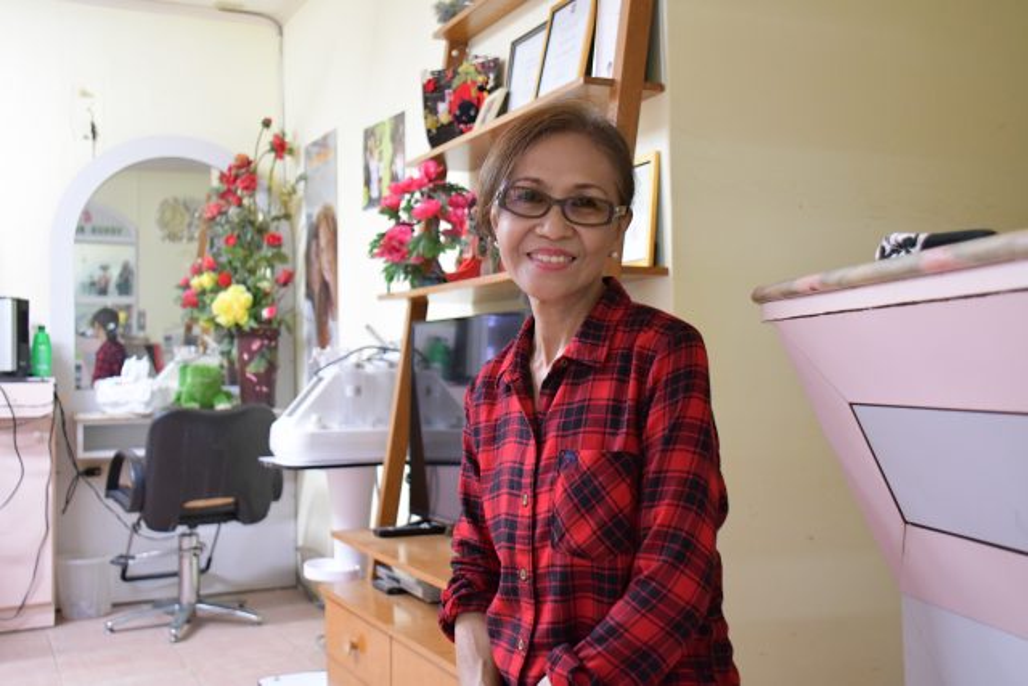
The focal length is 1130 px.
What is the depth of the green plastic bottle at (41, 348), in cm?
505.1
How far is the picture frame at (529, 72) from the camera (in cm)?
293.0
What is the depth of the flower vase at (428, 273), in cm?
320.5
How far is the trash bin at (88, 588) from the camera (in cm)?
502.0
